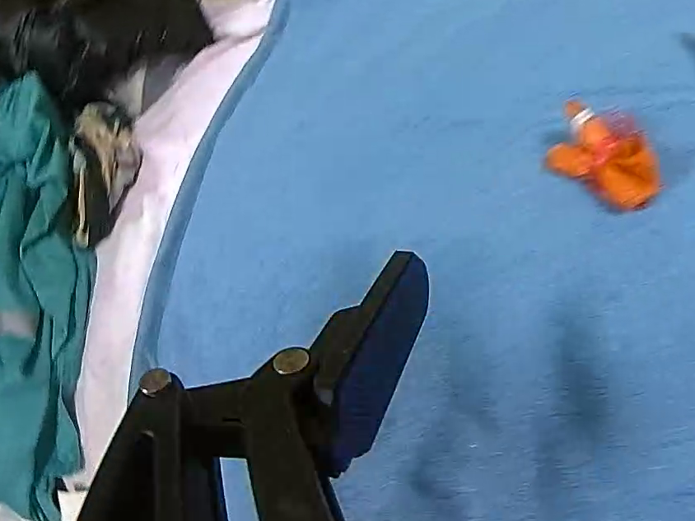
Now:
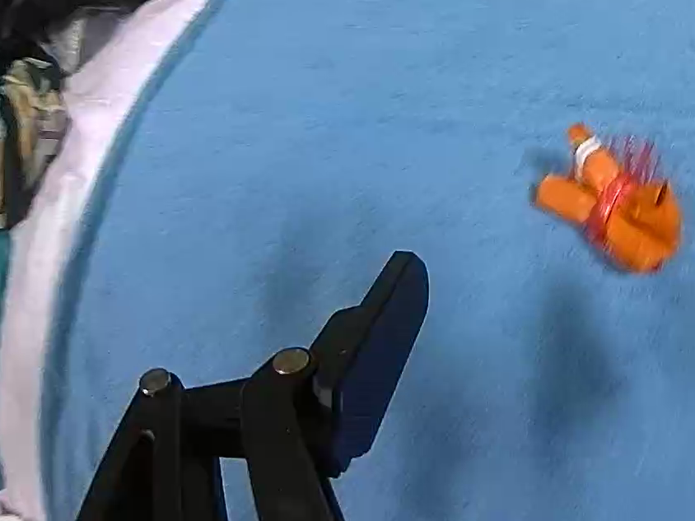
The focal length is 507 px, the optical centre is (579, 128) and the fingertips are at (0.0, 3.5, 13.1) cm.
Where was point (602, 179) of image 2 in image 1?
[596, 139]
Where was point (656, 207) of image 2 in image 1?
[640, 154]
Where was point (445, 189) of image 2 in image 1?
[473, 168]
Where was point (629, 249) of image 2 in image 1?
[621, 192]
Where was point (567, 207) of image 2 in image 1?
[570, 165]
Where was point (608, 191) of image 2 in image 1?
[601, 147]
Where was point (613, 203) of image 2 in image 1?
[606, 156]
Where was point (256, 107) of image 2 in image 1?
[312, 126]
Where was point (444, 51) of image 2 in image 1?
[463, 66]
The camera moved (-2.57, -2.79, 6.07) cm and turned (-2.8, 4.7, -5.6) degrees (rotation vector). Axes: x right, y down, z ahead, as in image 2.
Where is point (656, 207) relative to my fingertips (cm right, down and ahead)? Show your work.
In image 1: (640, 154)
Lens distortion: small
With the camera's turn undone = (640, 154) rotated by (2.8, -4.7, 5.6) degrees = (597, 133)
Disparity in y = 133 - 207 = -74 px
Pixels from centre = 133 - 128 = 5 px
Depth = (focal length × move down - pixels from centre × move ahead) / disparity = (507 × (-2.79) - 5 × 6.07) / (-74) = (-1414.53 - 30.35) / (-74) = -1444.88 / (-74) = 19.5 cm
Right of the camera = (x - centre x) × depth / focal length = (656 - 579) × 19.5 / 507 = 3.0 cm
Down from the camera = (y - centre y) × depth / focal length = (207 - 128) × 19.5 / 507 = 3.0 cm
Offset = (right, down, depth) - fingertips = (3.0, 3.0, 19.5) - (0.0, 3.5, 13.1) = (3.0, -0.5, 6.4) cm
If I closed now, would that point be between the fingertips? no
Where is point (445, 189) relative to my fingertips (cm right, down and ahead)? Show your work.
In image 1: (473, 168)
Lens distortion: small
With the camera's turn undone = (473, 168) rotated by (2.8, -4.7, 5.6) degrees = (427, 131)
Disparity in y = 131 - 189 = -58 px
Pixels from centre = 131 - 128 = 3 px
Depth = (focal length × move down - pixels from centre × move ahead) / disparity = (507 × (-2.79) - 3 × 6.07) / (-58) = (-1414.53 - 18.21) / (-58) = -1432.74 / (-58) = 24.7 cm
Right of the camera ≈ -6.8 cm
Down from the camera ≈ 3.1 cm
Offset = (right, down, depth) - fingertips = (-6.8, 3.1, 24.7) - (0.0, 3.5, 13.1) = (-6.8, -0.4, 11.6) cm
If I closed now, would that point be between the fingertips? no
